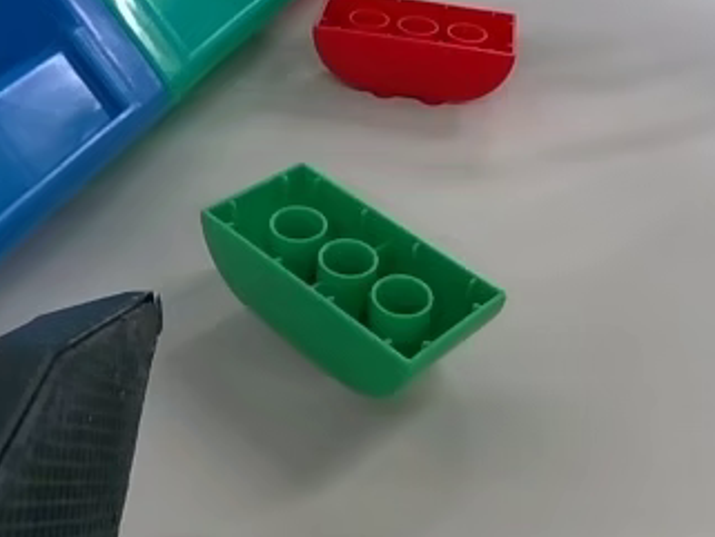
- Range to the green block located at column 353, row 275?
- I'd estimate 7.6 in.
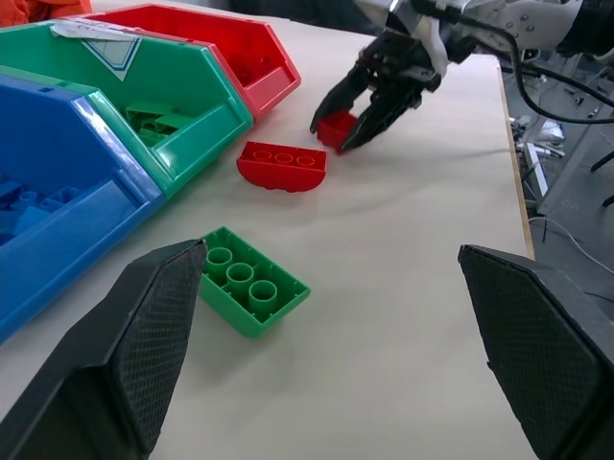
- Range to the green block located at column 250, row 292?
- I'd estimate 6.8 in.
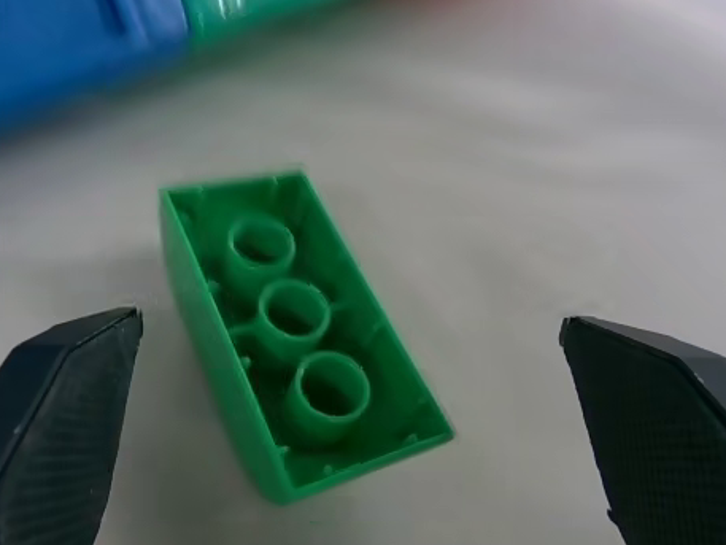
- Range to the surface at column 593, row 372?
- I'd estimate 3.8 in.
